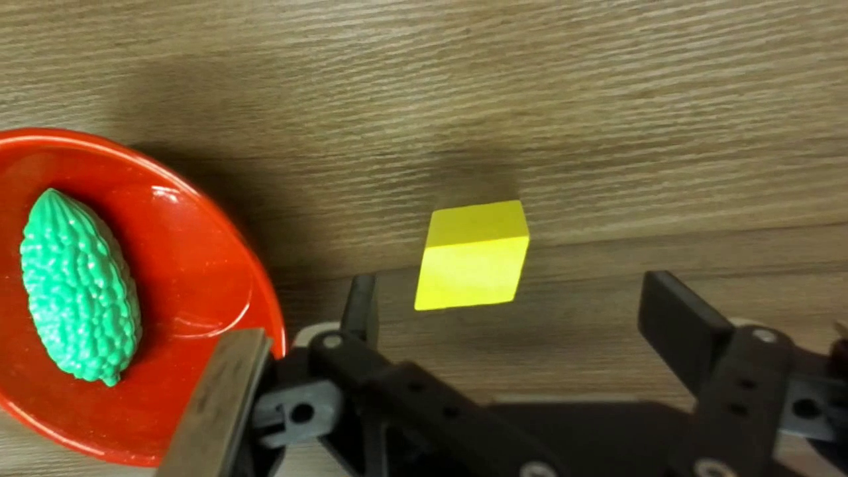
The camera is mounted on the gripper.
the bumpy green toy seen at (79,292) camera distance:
211 millimeters
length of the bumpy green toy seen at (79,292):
98 millimeters
